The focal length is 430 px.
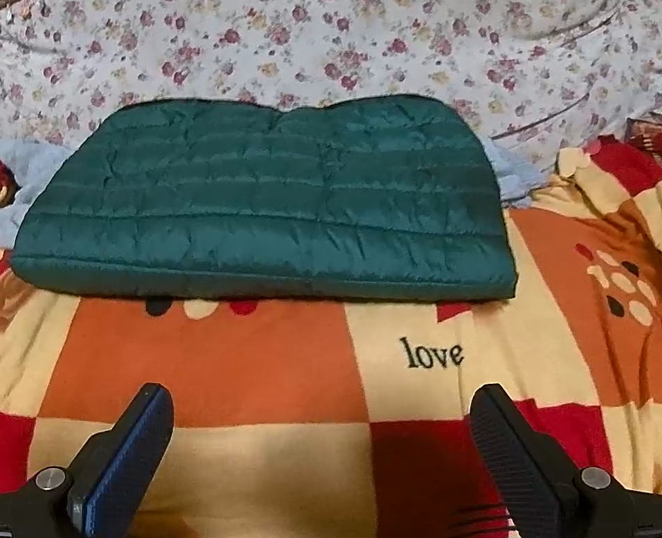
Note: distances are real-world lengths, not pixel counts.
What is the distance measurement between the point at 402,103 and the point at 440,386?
333 mm

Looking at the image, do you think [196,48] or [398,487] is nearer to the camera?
[398,487]

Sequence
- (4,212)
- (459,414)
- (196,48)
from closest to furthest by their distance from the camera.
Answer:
(459,414) < (4,212) < (196,48)

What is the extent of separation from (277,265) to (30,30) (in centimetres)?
71.8

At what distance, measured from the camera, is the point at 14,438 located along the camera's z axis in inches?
9.69

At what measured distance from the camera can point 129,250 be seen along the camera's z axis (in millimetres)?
319

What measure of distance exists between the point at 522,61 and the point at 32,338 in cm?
77.0

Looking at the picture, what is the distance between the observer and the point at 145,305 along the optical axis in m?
0.35

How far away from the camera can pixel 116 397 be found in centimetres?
28.5

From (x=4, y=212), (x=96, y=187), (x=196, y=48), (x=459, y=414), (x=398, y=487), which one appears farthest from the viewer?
(x=196, y=48)

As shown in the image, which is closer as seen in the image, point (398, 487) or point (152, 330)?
point (398, 487)

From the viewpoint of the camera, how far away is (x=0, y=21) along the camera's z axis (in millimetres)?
532

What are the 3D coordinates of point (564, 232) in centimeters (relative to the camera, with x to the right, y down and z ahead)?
(30.0, -4.7, 48.8)

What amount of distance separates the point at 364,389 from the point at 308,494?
0.285 feet

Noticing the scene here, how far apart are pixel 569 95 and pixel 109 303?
0.72 meters

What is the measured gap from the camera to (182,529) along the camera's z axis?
0.23m

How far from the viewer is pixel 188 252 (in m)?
0.32

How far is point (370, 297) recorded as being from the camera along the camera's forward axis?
0.34 metres

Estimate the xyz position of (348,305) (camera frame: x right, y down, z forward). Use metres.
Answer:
(0.015, 0.031, 0.359)

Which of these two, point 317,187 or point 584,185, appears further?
point 584,185

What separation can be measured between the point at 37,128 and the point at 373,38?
57.6 cm

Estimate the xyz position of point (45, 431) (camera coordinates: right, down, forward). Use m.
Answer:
(-0.218, 0.124, 0.256)

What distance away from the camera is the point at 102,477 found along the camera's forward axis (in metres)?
0.07
